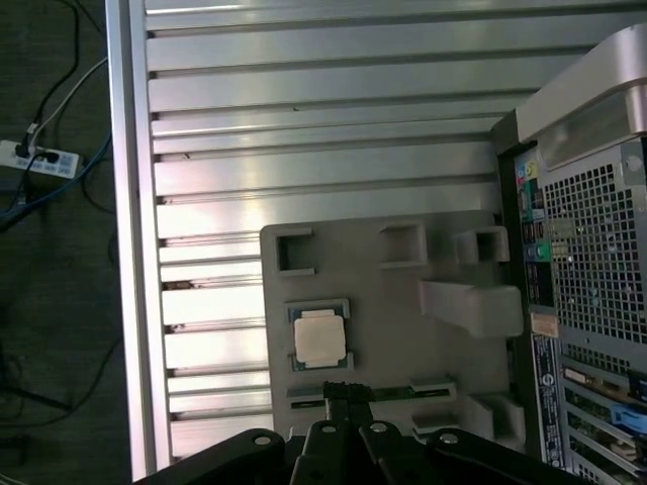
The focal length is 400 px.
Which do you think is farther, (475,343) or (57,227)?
(57,227)

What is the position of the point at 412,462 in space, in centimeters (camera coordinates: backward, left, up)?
(-9.3, -2.1, -5.0)

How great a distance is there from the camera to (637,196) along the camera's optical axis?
227mm

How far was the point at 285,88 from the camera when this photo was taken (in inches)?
14.78

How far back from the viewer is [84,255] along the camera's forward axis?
1177mm

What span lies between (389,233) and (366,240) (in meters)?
0.022

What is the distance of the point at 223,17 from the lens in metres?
0.377

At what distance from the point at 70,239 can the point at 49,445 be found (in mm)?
606

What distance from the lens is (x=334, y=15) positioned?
14.95 inches

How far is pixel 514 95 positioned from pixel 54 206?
126.8 centimetres

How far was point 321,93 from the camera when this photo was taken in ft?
1.235

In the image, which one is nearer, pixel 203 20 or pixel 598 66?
pixel 598 66

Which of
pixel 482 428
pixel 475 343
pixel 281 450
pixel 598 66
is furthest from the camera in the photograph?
pixel 475 343

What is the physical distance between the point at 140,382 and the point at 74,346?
1.005 meters

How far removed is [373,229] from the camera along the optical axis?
365 millimetres

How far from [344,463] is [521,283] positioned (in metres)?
0.318

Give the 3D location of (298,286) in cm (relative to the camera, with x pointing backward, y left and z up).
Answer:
(-36.2, 2.2, -3.5)

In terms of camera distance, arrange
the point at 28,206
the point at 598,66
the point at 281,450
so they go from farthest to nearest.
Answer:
the point at 28,206
the point at 598,66
the point at 281,450

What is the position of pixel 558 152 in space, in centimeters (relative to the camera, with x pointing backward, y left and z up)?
(-29.6, -17.6, 7.1)

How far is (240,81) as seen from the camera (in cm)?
37.4

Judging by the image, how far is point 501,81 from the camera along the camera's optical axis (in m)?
0.380

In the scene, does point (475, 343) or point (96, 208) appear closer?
point (475, 343)

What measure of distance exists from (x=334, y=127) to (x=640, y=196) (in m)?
0.242
